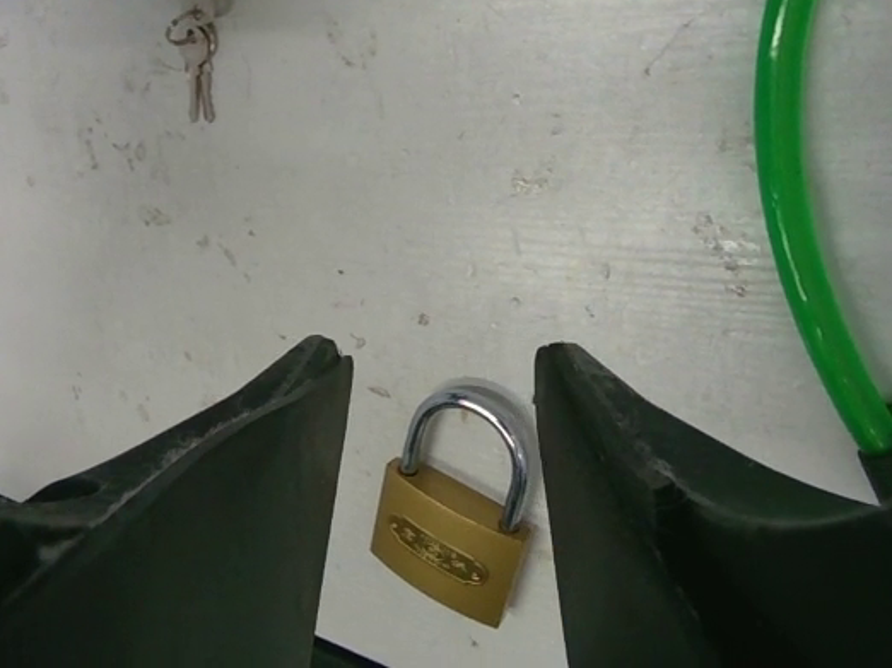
Would the small shut brass padlock located at column 451, row 533 remain out ahead of the end effector after it moves 7 cm forward? Answer in JSON.
Answer:
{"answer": false}
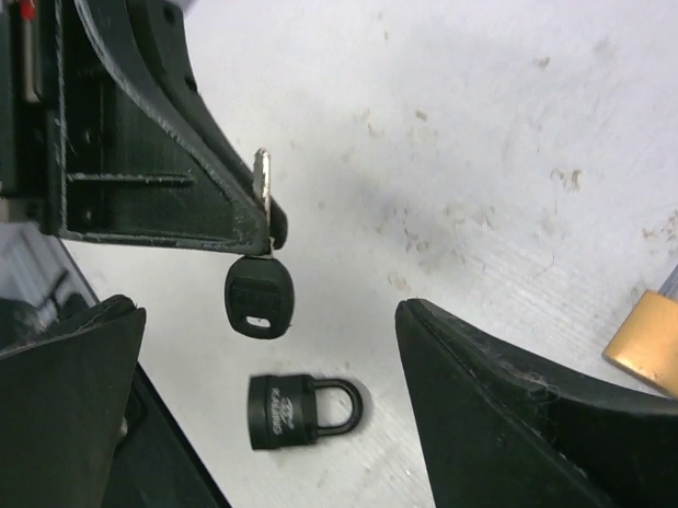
Would the black padlock remain out ahead of the end effector after it moves 7 cm forward? Answer in JSON.
Answer:
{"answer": false}
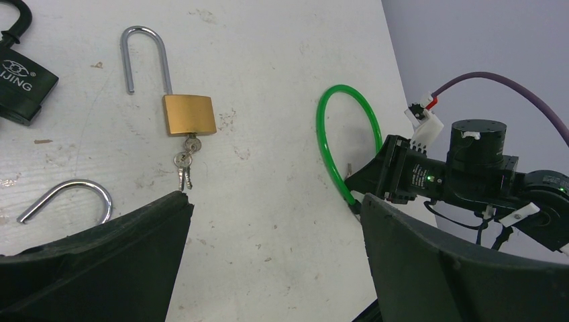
Would the brass padlock located at column 189, row 114 remain out ahead of the end effector after it moves 40 cm forward? Answer in JSON.
Answer:
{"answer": false}
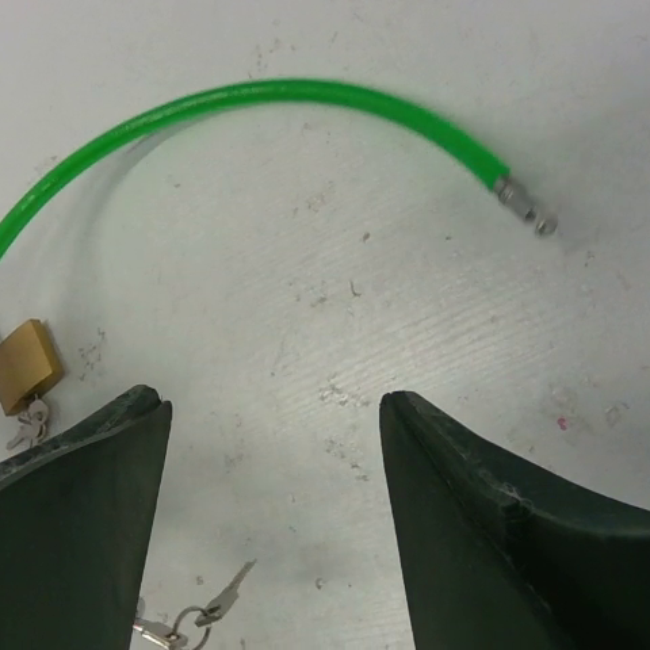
Would the brass padlock located at column 18, row 364 remain out ahead of the end effector after it moves 6.5 cm forward? Answer in JSON.
Answer:
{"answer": true}
